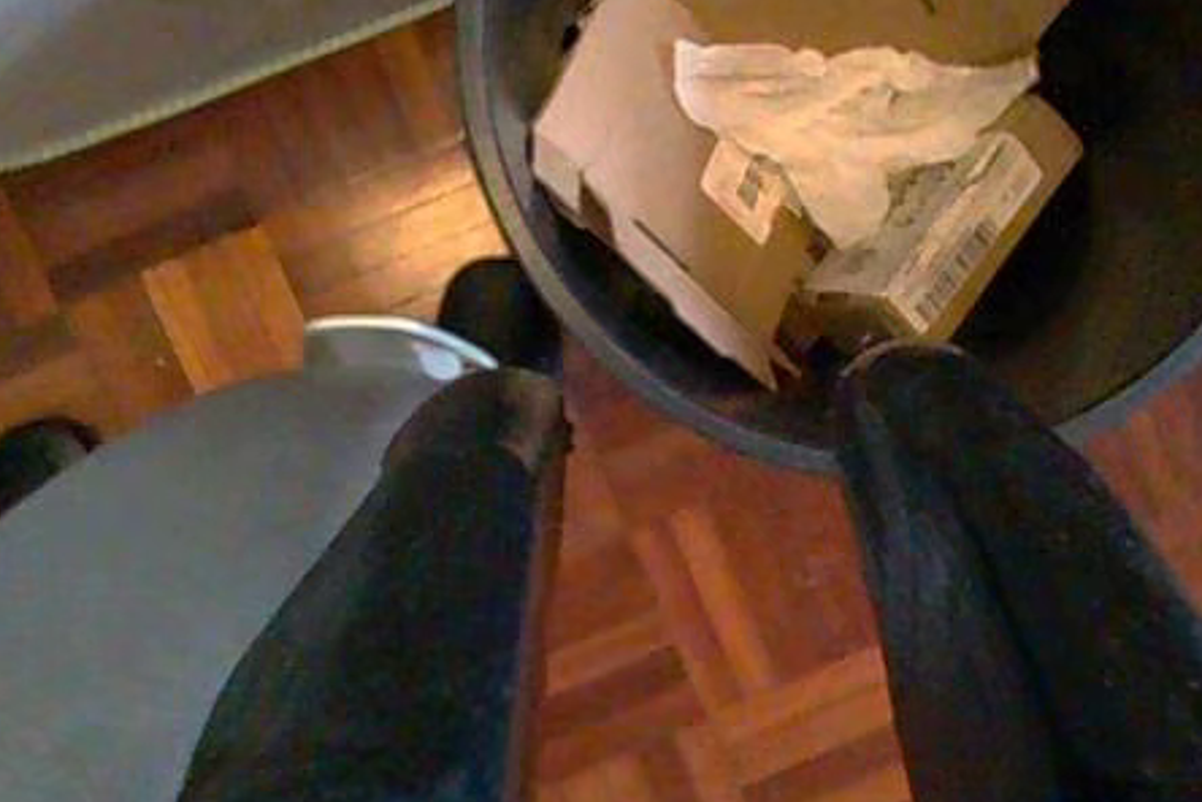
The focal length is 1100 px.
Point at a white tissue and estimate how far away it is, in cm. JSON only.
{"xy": [846, 120], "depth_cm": 45.6}
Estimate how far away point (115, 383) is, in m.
0.648
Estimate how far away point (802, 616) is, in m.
0.688
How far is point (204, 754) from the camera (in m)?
0.063
